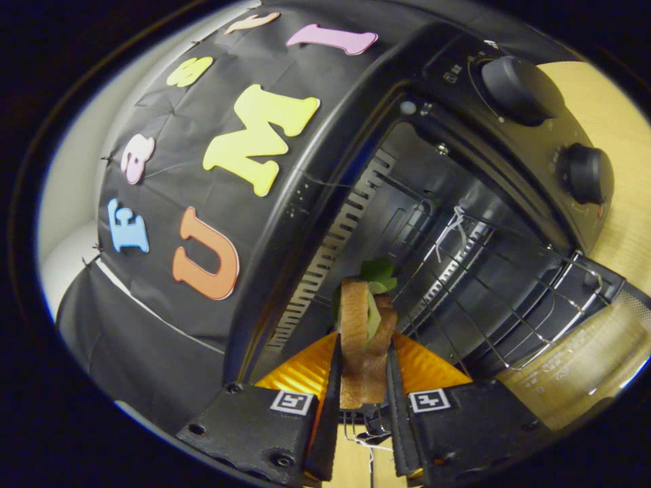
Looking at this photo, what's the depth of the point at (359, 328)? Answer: 11.3 cm.
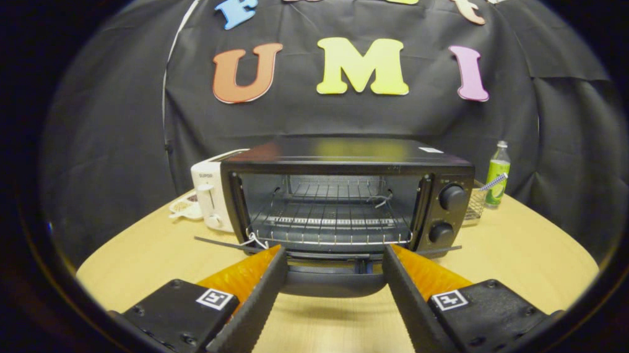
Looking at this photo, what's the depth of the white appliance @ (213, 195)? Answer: 33.9 cm.
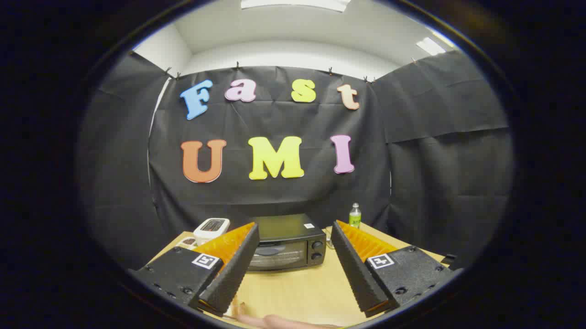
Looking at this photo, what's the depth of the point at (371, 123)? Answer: 105.3 cm.
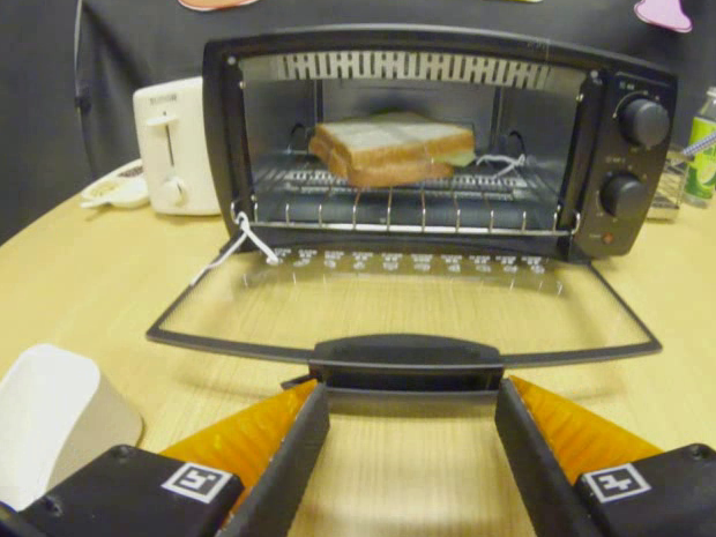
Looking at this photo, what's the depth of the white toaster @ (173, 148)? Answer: 30.8 cm.
